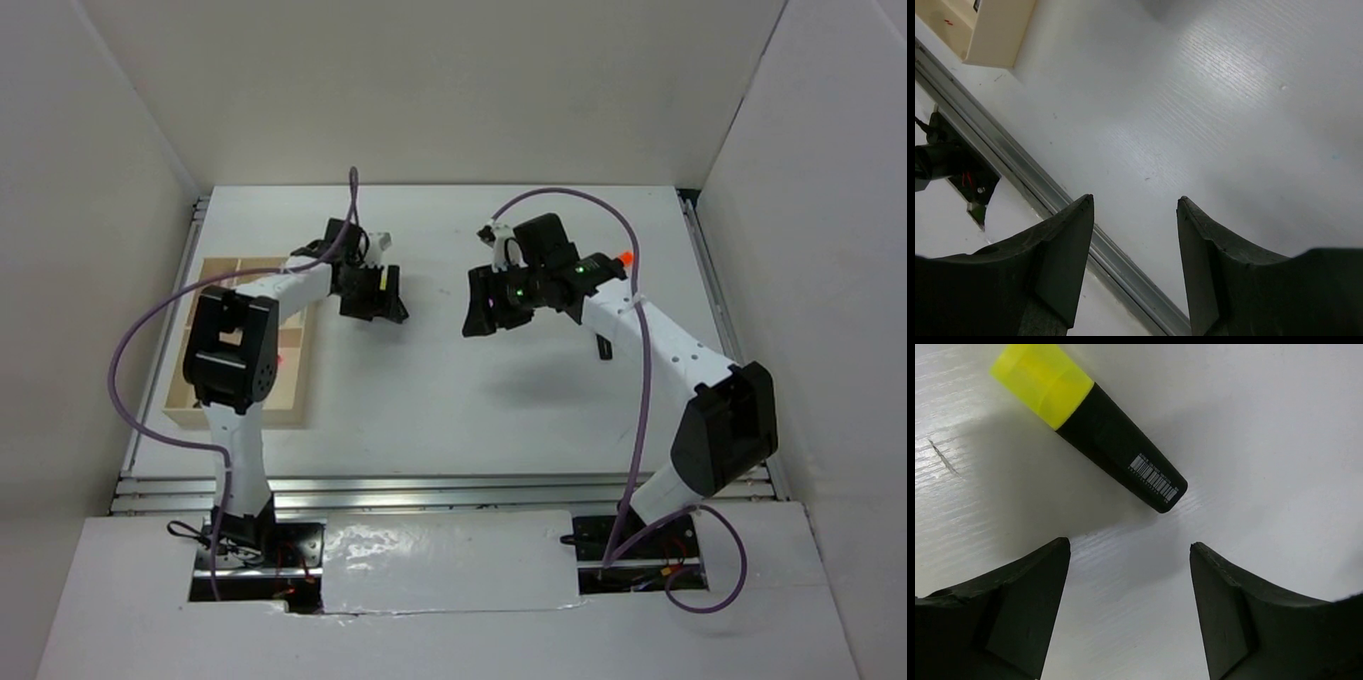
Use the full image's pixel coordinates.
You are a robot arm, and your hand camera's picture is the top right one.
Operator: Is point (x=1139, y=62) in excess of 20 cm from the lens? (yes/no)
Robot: yes
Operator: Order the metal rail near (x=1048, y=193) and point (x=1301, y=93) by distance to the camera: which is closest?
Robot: point (x=1301, y=93)
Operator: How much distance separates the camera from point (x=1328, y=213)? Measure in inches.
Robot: approx. 10.1 in
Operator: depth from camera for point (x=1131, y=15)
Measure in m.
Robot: approx. 0.310 m
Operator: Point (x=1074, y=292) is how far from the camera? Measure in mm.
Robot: approx. 112 mm
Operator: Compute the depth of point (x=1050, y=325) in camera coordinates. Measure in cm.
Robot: approx. 8.5 cm
